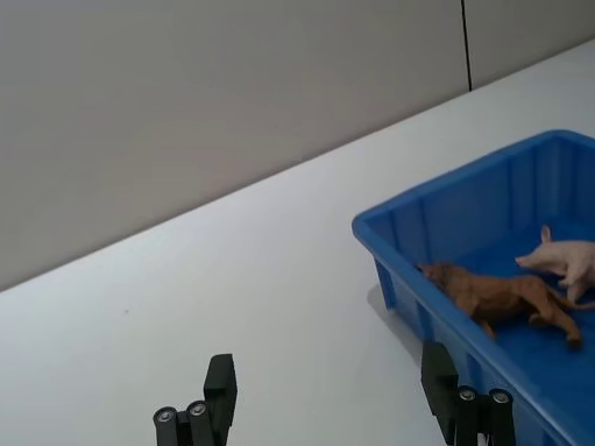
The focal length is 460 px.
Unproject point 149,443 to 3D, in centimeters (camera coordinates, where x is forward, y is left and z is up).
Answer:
(28.5, 9.1, -13.5)

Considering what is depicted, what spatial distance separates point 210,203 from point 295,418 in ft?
1.046

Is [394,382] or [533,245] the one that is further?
[533,245]

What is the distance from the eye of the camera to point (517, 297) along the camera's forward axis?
270mm

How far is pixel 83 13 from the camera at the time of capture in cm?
42.8

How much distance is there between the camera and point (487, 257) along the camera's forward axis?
1.103 ft

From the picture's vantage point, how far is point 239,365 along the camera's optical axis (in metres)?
0.319

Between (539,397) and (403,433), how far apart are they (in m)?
0.097

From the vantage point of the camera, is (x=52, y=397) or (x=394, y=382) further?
(x=52, y=397)

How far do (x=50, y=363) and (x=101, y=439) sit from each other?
108 mm

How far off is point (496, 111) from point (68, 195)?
50.3 centimetres

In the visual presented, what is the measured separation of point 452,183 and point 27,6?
40.2cm

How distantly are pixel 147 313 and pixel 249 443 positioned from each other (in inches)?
6.64

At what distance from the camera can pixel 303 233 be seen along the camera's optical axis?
43.7 cm

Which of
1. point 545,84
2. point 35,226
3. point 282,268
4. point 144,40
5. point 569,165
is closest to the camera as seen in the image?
point 569,165

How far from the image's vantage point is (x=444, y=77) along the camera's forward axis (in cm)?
61.0

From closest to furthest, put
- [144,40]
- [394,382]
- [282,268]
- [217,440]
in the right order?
1. [217,440]
2. [394,382]
3. [282,268]
4. [144,40]

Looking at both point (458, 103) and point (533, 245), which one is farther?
point (458, 103)

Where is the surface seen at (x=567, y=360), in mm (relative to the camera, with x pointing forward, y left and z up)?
(253, -150, -76)

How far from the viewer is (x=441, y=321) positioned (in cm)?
21.6

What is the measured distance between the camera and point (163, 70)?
0.475 metres

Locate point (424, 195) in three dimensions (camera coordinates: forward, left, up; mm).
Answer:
(305, -85, 19)

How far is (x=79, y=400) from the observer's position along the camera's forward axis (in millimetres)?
331
